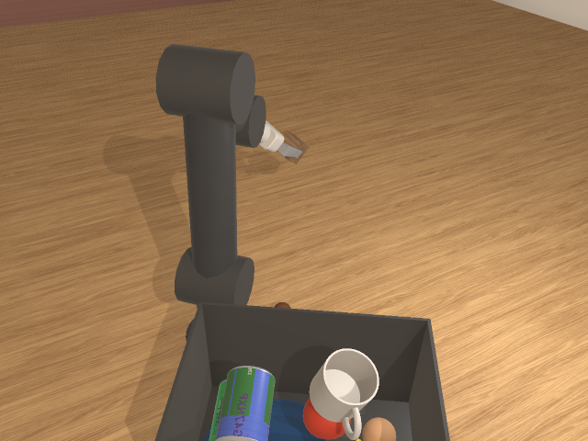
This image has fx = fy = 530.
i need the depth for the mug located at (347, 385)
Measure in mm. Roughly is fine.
846
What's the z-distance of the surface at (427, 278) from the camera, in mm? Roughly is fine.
1269
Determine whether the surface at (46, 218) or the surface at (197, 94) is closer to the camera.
surface at (197, 94)
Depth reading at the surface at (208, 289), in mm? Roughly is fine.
949
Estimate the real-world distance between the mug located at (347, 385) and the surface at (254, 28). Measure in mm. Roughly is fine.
2410
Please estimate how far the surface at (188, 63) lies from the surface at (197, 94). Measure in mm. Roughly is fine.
45
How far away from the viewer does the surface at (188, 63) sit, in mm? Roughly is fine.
764
